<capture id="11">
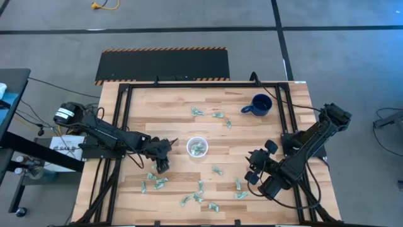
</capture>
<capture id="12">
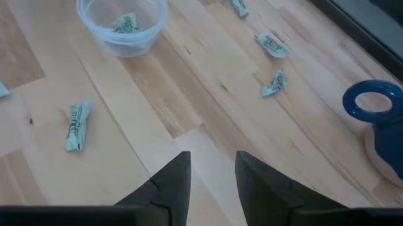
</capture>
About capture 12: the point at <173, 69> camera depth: 31.9 centimetres
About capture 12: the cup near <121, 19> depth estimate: 30.3 centimetres
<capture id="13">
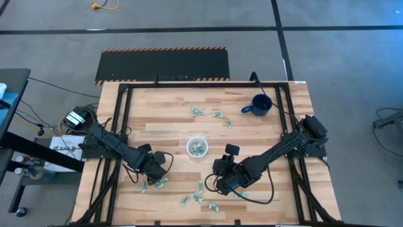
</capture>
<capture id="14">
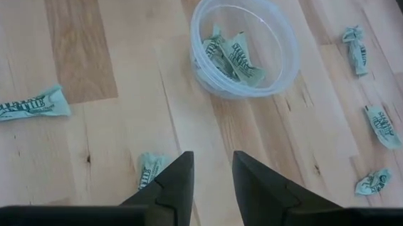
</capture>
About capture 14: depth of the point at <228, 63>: 23.0 centimetres
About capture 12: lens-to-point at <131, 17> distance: 30.4 centimetres
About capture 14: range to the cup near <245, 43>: 23.4 centimetres
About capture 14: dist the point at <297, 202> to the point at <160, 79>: 18.5 centimetres
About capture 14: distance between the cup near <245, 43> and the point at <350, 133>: 18.0 centimetres
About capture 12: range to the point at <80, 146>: 23.0 centimetres
